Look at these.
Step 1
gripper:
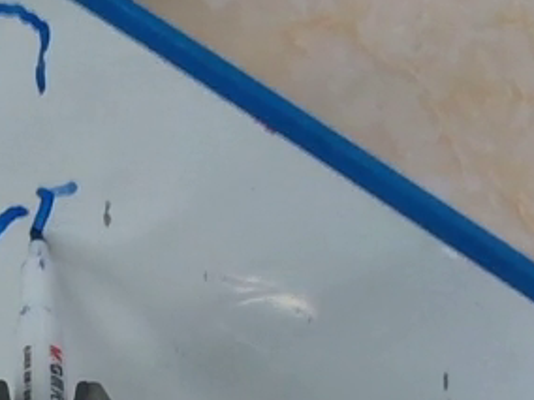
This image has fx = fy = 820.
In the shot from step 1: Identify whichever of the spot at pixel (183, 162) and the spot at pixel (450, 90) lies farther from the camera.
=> The spot at pixel (450, 90)
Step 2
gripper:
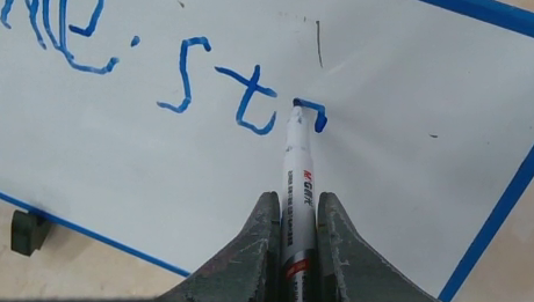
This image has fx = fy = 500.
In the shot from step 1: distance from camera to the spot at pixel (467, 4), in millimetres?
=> About 422 millimetres
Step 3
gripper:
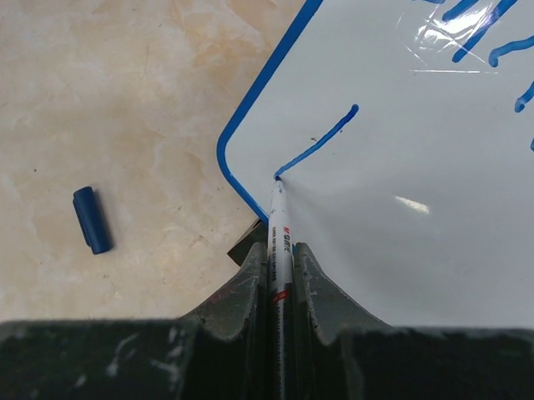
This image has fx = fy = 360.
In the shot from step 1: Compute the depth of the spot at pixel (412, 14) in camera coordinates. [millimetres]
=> About 411 millimetres
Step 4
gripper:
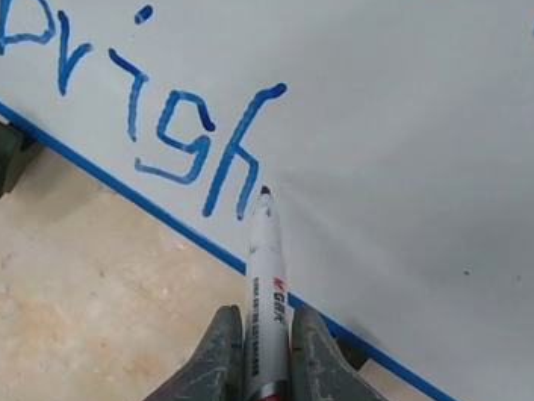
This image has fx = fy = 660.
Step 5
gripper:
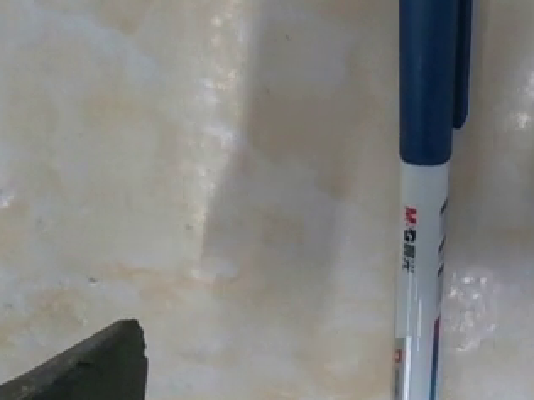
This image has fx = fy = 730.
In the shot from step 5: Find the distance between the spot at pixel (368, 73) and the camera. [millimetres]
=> About 154 millimetres
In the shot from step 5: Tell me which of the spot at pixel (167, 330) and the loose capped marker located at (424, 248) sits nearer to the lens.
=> The loose capped marker located at (424, 248)
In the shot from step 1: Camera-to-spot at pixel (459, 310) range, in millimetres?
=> About 181 millimetres
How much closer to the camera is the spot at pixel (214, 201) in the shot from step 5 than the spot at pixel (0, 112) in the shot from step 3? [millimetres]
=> 78 millimetres
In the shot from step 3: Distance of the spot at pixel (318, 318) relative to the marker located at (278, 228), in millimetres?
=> About 81 millimetres
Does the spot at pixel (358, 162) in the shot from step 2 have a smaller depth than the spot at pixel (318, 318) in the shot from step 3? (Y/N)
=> N
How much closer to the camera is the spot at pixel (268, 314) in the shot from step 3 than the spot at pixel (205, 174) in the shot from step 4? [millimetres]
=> 143 millimetres
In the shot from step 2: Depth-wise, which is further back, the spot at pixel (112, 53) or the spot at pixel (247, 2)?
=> The spot at pixel (112, 53)
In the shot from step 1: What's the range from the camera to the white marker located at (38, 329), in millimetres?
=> About 150 millimetres
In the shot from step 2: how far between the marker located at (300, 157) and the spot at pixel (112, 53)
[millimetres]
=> About 115 millimetres
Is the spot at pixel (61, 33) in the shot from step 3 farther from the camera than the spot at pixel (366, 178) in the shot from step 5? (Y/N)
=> Y
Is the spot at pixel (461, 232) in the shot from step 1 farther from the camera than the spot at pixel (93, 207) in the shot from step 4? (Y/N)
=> N
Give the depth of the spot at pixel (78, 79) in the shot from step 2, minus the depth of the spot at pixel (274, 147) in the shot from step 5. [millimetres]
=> 84 millimetres
